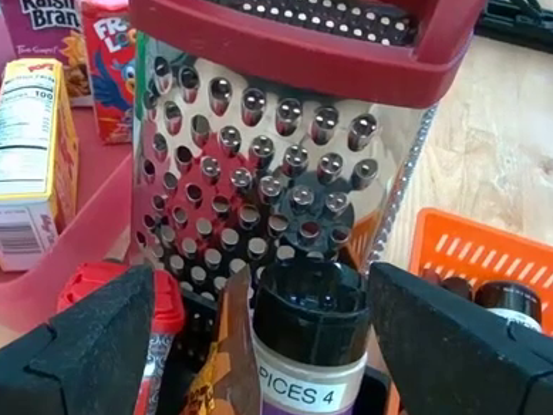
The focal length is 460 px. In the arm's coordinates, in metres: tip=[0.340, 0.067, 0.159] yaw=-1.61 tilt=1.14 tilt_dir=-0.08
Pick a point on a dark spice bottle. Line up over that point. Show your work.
Dark spice bottle: at (312, 344)
Going straight down, the gripper lands at: (235, 367)
Offset right in the image ≈ 0.029 m
Offset up in the image ≈ 0.013 m
Image right, in the arm's axes = (cos(yaw), sin(yaw)) = (cos(-1.61), sin(-1.61)) = (-0.039, -0.999)
Image up, in the arm's axes = (-sin(yaw), cos(yaw)) = (0.999, -0.039)
Move = offset right · image right + offset up · image up = 0.029 · (-0.039, -0.999) + 0.013 · (0.999, -0.039) = (0.012, -0.029) m
Target = tip + move = (0.340, 0.067) + (0.012, -0.029) = (0.352, 0.038) m
Distance to move = √(0.012² + (-0.029)²) = 0.031 m
Already lined up (within 0.02 m)? 0.031 ≥ 0.02, so no
